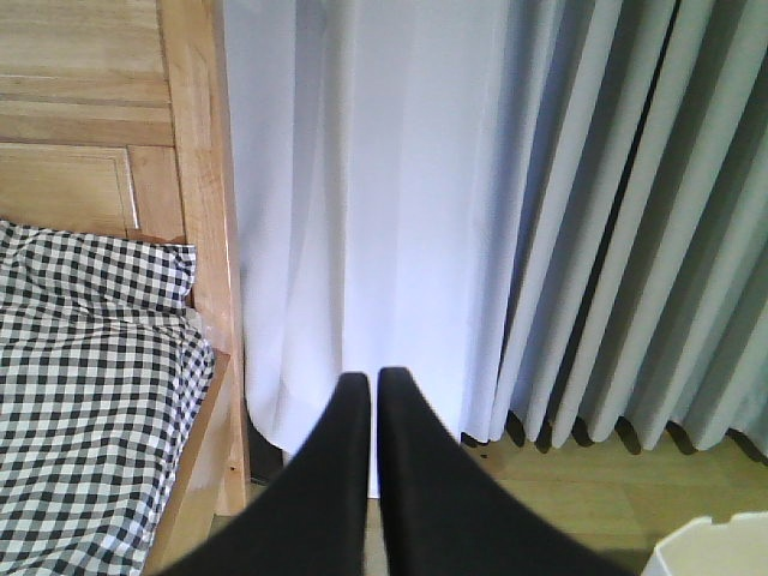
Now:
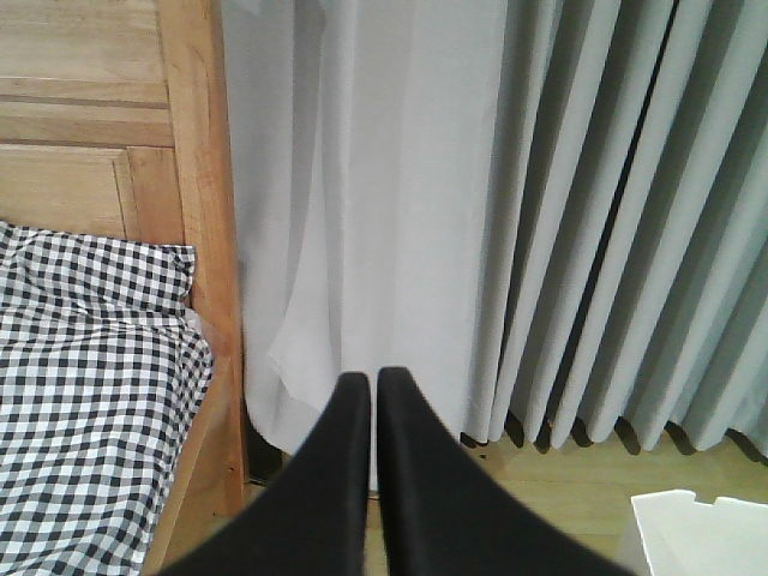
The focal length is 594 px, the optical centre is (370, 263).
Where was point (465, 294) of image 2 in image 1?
[465, 295]
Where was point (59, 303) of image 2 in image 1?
[60, 302]
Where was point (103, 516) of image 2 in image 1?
[104, 515]
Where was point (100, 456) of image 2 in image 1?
[101, 455]
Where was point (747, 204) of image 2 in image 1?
[747, 206]
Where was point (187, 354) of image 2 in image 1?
[188, 353]
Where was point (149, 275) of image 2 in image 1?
[150, 274]
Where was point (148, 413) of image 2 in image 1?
[149, 412]
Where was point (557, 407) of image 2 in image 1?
[558, 407]
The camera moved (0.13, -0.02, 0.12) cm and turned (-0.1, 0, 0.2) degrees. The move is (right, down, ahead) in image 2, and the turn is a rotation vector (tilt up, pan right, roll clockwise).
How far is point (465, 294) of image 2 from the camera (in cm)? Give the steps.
Match in image 1: (465, 295)
Lens distortion: small
Without the rotation = (465, 295) rotated by (0.1, 0, -0.2) degrees = (465, 294)
Shift in x = 465 - 465 = 0 px, too small to triangulate
Estimated depth ~ 101.5 cm
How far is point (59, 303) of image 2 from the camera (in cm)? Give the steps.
Match in image 1: (60, 302)
Lens distortion: small
Without the rotation = (60, 302) rotated by (0.1, 0, -0.2) degrees = (60, 302)
Shift in x = 60 - 59 = 1 px, too small to triangulate
Estimated depth ~ 80.7 cm
